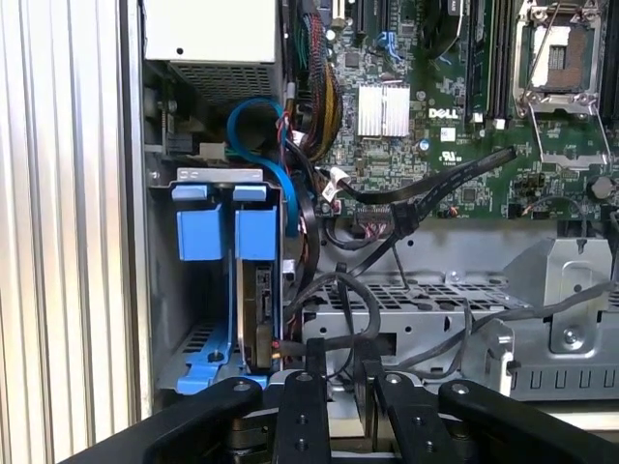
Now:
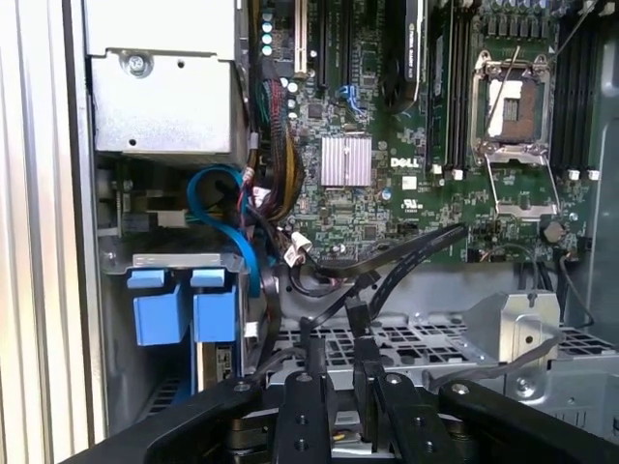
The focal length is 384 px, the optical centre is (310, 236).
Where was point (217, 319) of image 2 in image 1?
[257, 236]
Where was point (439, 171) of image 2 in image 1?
[480, 119]
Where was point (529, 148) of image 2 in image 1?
[576, 98]
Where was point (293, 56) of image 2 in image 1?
[331, 4]
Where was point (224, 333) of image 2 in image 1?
[265, 250]
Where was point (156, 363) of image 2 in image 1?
[193, 303]
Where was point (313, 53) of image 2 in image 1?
[352, 1]
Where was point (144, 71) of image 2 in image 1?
out of view
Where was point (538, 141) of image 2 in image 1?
[586, 91]
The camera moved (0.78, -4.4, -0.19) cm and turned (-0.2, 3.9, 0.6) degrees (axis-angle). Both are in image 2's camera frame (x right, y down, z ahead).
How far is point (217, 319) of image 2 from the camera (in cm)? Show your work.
Match in image 1: (257, 236)
Lens distortion: small
With the camera's turn undone = (257, 236) rotated by (0.2, -3.9, -0.6) degrees = (230, 235)
Disparity in y = 235 - 319 = -84 px
Pixels from centre = 235 - 236 = -1 px
Depth = (focal length * move down - pixels from centre * move ahead) / disparity = (384 * (-4.4) - (-1) * (-0.19)) / (-84) = (-1689.6 - 0.19) / (-84) = -1689.79 / (-84) = 20.1 cm
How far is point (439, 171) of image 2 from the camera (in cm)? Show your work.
Match in image 1: (480, 119)
Lens distortion: small
With the camera's turn undone = (480, 119) rotated by (0.2, -3.9, -0.6) degrees = (449, 119)
Disparity in y = 119 - 171 = -52 px
Pixels from centre = 119 - 236 = -117 px
Depth = (focal length * move down - pixels from centre * move ahead) / disparity = (384 * (-4.4) - (-117) * (-0.19)) / (-52) = (-1689.6 - 22.23) / (-52) = -1711.83 / (-52) = 32.9 cm
